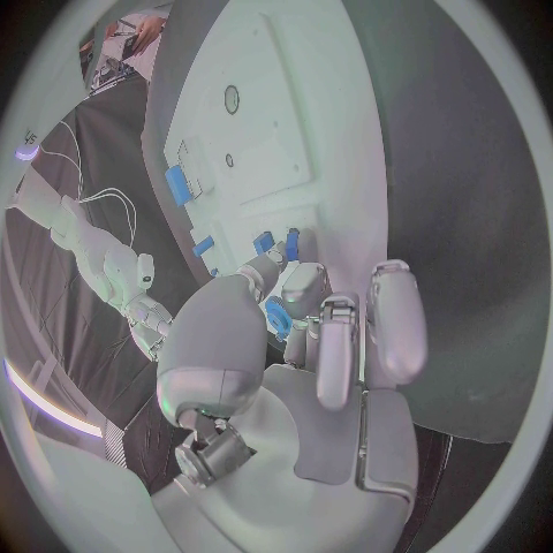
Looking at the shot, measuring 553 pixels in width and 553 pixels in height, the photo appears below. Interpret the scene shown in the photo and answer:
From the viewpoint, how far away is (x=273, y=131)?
100 millimetres

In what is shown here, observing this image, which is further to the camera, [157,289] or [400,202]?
[157,289]

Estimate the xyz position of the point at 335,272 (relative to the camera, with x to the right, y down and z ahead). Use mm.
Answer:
(51, -4, 140)

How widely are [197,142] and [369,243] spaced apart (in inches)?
8.78

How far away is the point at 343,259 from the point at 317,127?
8.6 centimetres

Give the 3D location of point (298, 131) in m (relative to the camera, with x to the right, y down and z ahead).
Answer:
(0.013, -0.080, 0.090)

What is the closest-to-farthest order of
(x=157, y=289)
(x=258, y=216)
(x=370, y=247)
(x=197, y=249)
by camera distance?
1. (x=370, y=247)
2. (x=258, y=216)
3. (x=197, y=249)
4. (x=157, y=289)

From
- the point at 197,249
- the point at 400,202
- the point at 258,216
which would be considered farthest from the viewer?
the point at 197,249

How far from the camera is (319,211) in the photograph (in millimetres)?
119

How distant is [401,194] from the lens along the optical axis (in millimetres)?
78

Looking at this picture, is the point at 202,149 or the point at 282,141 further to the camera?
the point at 202,149

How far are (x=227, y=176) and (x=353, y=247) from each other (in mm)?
147

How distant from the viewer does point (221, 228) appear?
0.782 ft

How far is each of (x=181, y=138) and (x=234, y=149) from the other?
0.527ft

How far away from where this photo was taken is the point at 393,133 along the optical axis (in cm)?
6.3

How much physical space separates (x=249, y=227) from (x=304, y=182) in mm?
97

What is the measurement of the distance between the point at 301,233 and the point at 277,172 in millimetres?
47

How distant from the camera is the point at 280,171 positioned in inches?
4.52

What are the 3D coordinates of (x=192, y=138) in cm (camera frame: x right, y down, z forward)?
(-11.6, -14.8, 15.8)

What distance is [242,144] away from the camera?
0.404 ft

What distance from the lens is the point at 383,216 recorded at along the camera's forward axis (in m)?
0.09

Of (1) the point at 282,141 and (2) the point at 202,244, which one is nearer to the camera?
(1) the point at 282,141

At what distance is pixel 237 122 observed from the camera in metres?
0.11
